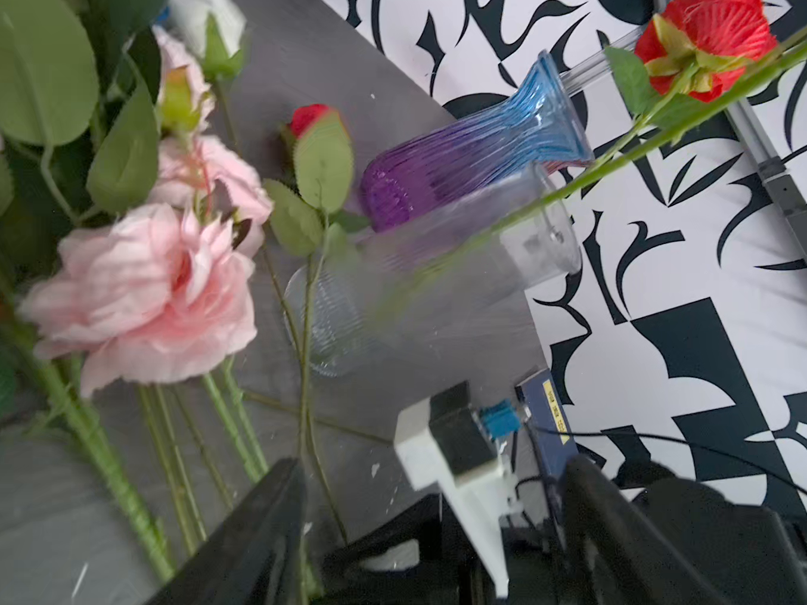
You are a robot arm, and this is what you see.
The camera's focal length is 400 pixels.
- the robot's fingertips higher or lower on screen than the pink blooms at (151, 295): lower
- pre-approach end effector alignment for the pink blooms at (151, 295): left 96 millimetres, up 13 millimetres
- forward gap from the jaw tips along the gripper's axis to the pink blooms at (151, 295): 59 millimetres
